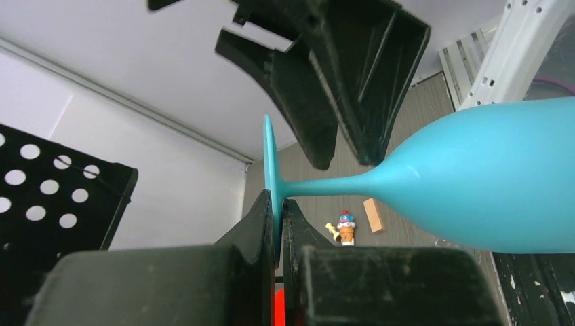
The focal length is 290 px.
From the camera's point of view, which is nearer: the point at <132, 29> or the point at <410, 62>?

the point at <410, 62>

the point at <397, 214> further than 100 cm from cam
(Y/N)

N

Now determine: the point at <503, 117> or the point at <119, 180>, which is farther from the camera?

the point at <119, 180>

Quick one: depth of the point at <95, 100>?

81.8 cm

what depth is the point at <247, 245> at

8.0 cm

